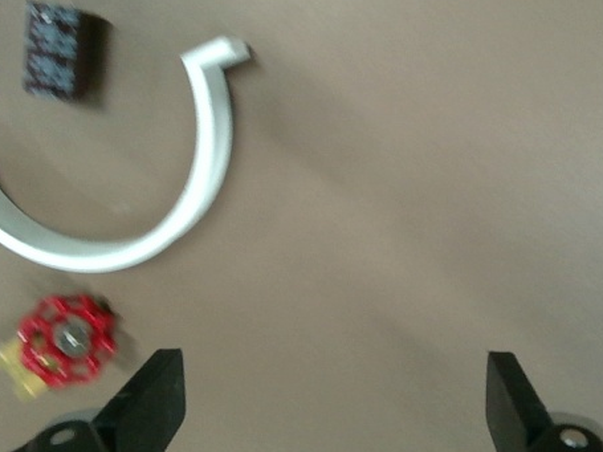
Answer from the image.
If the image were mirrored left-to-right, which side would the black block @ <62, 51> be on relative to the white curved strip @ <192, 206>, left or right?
Right
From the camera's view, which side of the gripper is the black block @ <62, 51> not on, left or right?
Right
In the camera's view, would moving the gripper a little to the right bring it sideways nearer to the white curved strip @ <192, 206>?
No
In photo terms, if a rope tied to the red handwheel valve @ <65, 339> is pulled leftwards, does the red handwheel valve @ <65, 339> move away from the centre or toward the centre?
Away from the centre
